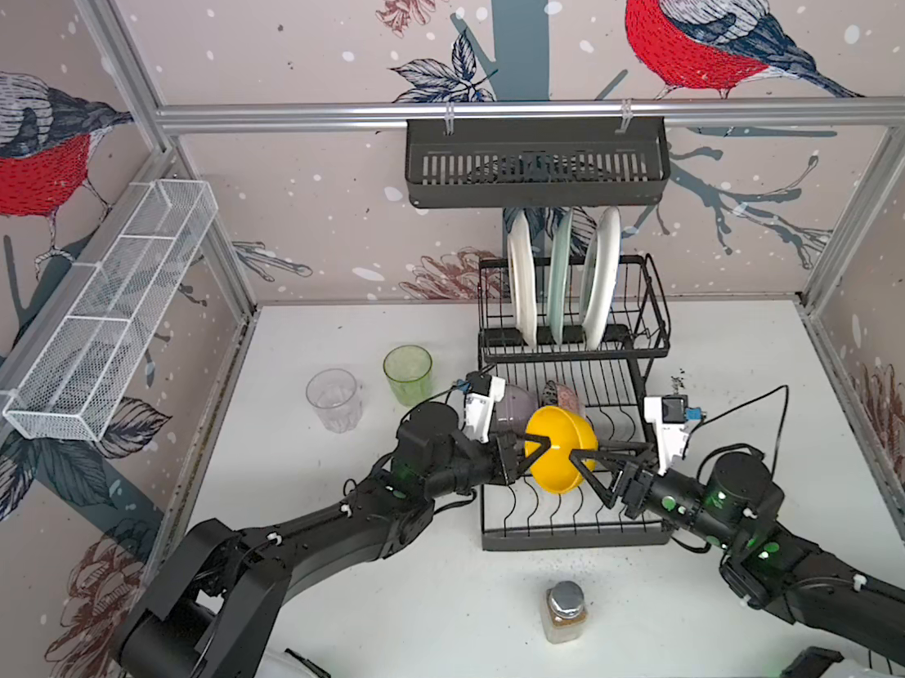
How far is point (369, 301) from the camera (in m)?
1.27
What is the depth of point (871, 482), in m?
0.97
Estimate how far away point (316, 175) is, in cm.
106.4
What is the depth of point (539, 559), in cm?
88.8
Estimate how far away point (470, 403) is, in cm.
77.1
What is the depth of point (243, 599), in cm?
44.4
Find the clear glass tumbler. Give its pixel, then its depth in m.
(333, 393), 1.049 m
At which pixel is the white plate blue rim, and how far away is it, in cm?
(601, 284), 77.0 cm
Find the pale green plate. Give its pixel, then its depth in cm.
(560, 260), 77.7 cm
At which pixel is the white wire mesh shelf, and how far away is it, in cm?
(141, 256), 86.9 cm
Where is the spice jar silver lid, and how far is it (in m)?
(566, 616), 0.734 m
